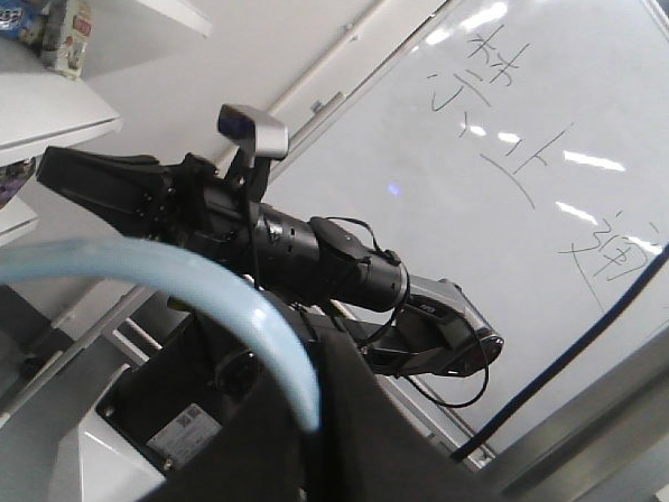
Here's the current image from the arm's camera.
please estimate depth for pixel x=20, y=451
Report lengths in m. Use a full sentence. The camera depth at pixel x=20, y=451 is 1.33 m.
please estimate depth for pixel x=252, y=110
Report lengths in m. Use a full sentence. From the lens, pixel x=252, y=110 is about 0.41 m away.
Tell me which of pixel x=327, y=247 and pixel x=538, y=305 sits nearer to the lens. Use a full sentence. Between pixel x=327, y=247 and pixel x=538, y=305, the one that comes first in depth is pixel x=327, y=247.
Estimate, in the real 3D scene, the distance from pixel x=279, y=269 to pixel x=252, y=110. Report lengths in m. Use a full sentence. A string stretched from pixel x=279, y=269 to pixel x=252, y=110 would measure 0.13 m.
